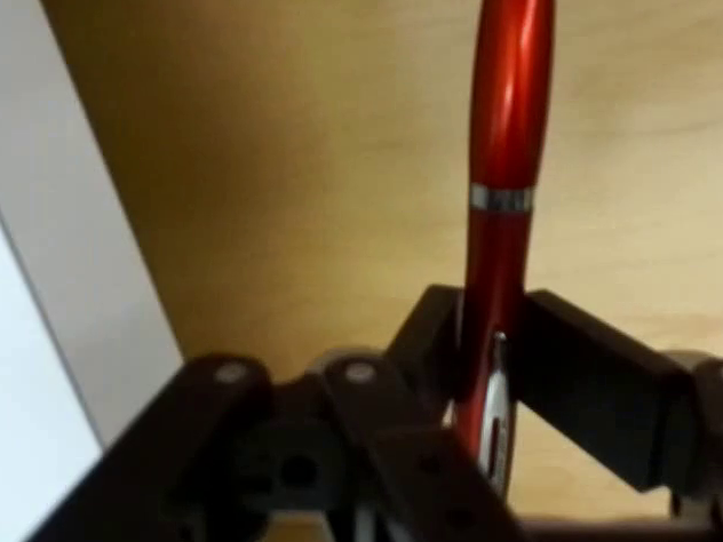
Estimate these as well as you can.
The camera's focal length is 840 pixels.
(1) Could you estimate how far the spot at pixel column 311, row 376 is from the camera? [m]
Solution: 0.124 m
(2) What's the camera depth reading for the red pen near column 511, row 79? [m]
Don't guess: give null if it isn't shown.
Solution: 0.137 m
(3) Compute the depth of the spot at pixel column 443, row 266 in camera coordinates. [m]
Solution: 0.312 m
